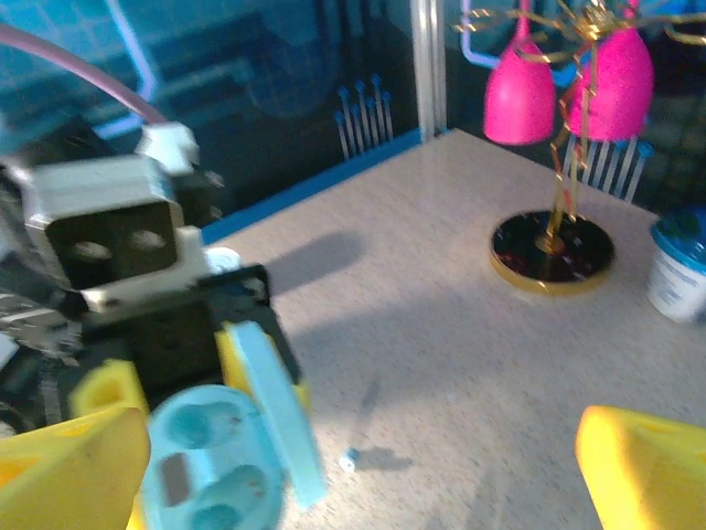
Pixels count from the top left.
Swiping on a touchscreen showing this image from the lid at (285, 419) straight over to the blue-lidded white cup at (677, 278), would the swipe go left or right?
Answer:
right
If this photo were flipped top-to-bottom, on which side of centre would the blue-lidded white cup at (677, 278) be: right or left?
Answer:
right
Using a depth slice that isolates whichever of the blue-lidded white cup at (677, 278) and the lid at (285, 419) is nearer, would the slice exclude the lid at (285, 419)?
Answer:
no
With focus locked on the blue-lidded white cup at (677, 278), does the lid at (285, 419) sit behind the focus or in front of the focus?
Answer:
in front of the focus
